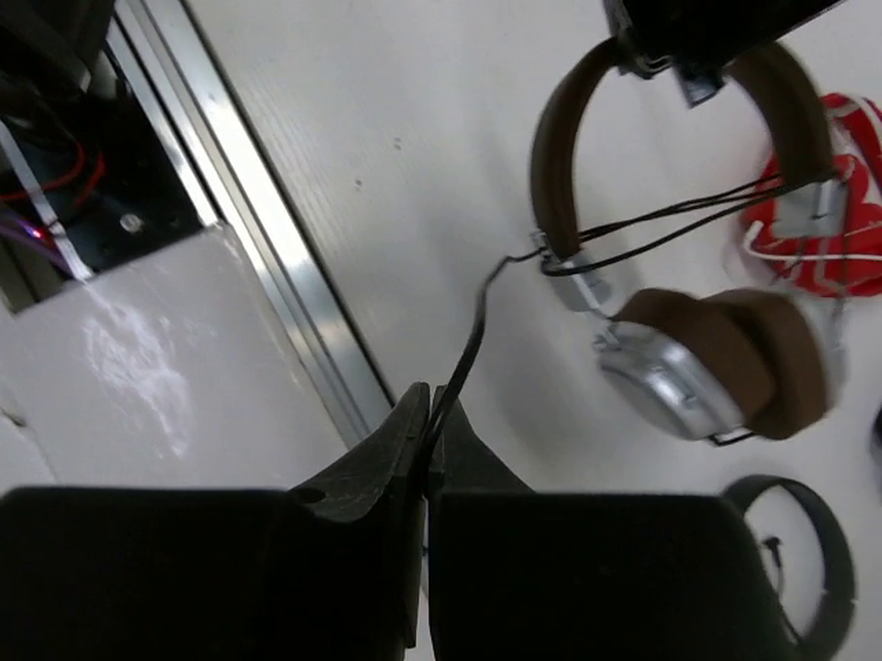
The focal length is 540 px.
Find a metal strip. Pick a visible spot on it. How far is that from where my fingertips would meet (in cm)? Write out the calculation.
Where the fingertips would meet: pixel (431, 396), depth ≈ 14.9 cm
Metal strip: pixel (163, 37), depth ≈ 34.0 cm
Forward = object depth − fingertip depth = 34.0 − 14.9 = 19.1 cm
Right of the fingertips ≈ -17.8 cm
Down from the fingertips ≈ -20.3 cm
Straight-line distance = √(forward² + right² + down²) = √(19.1² + (-17.8)² + (-20.3)²) = 33.1 cm
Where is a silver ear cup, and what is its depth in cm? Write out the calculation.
Pixel: (651, 368)
Edges: (609, 327), (716, 434)
Apparent size = √((716 − 609)² + (434 − 327)²) = 151 px
True size ≈ 6.7 cm
Depth = focal length × true size / apparent size = 540 × 6.7 / 151 = 24.0 cm
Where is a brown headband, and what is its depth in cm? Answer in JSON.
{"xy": [769, 75], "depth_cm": 24.3}
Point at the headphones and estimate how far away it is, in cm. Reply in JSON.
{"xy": [724, 364], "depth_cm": 23.4}
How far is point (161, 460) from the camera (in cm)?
31.5
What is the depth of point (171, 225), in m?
0.326
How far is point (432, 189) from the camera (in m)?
0.381
